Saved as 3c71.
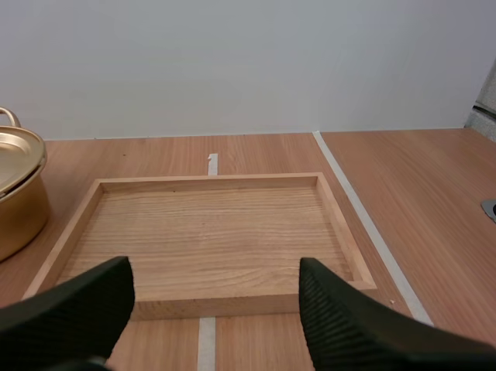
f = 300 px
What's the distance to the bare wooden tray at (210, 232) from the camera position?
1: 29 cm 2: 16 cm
1

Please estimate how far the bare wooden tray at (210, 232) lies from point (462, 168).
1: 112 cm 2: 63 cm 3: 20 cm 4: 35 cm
4

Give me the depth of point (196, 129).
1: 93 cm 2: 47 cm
2

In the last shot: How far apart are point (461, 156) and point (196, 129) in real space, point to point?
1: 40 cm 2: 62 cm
1

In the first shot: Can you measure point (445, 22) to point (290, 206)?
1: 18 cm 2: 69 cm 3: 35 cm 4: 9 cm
3

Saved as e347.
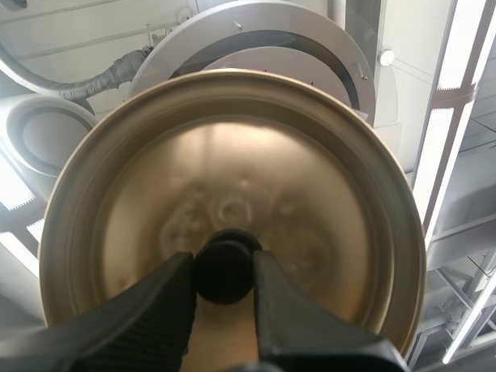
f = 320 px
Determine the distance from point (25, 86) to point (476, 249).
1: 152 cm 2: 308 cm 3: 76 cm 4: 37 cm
2

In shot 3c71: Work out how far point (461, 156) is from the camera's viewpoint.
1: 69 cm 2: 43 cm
2

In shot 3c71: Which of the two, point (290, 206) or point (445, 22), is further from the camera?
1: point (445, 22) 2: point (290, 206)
1

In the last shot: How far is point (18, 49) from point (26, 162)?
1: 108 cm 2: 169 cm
1

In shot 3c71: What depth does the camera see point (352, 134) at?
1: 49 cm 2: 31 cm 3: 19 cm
1

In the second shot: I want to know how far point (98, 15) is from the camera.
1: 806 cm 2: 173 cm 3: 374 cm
2

